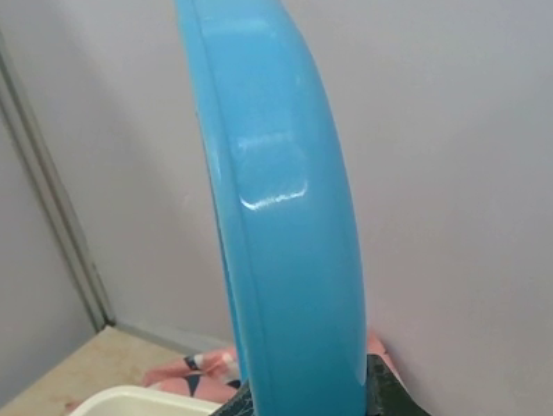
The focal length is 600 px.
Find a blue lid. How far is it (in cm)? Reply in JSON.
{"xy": [264, 116], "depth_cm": 8.6}
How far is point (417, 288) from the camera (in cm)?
64.7
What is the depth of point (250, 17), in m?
0.091
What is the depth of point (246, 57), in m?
0.089
